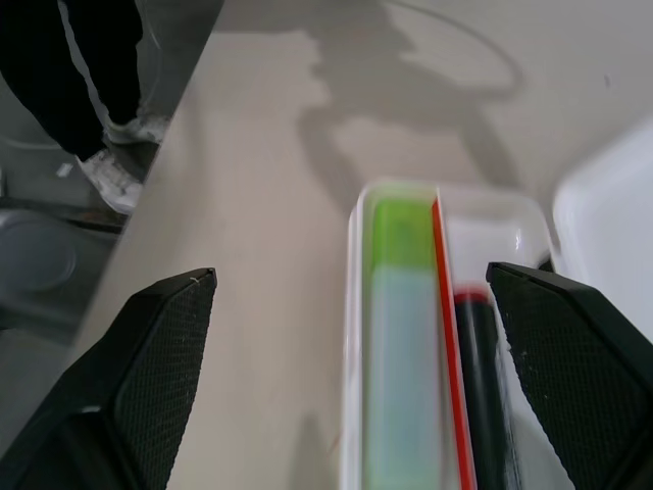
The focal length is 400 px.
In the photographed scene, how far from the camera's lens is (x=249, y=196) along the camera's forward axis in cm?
19.8

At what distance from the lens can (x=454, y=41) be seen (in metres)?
0.266

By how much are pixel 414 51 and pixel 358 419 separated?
0.224 meters

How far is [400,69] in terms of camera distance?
248 millimetres

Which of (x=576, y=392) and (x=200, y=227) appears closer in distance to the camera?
(x=576, y=392)

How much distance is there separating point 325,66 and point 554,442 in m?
0.230

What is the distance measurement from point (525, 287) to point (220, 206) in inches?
5.70

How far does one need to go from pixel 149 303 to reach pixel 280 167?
14.1cm

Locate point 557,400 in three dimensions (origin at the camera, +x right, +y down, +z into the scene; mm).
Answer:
(44, 29, 74)

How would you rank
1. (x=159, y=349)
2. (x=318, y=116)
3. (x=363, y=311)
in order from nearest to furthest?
(x=159, y=349) → (x=363, y=311) → (x=318, y=116)

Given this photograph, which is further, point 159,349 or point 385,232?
point 385,232

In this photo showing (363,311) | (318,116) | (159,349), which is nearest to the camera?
(159,349)

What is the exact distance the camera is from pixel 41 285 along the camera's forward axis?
0.324 meters

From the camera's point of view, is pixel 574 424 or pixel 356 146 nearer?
pixel 574 424

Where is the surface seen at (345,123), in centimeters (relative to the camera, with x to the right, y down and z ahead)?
(1.4, -6.7, 22.2)

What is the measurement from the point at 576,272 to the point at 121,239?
0.681 ft

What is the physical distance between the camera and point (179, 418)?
0.075 meters

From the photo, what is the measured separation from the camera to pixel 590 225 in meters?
0.193

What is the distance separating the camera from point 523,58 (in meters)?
0.258

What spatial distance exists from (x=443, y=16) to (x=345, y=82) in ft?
0.335

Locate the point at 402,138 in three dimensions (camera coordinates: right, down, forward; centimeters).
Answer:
(4.4, -5.8, 21.7)

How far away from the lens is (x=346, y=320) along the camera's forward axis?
174 mm

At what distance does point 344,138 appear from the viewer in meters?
0.216
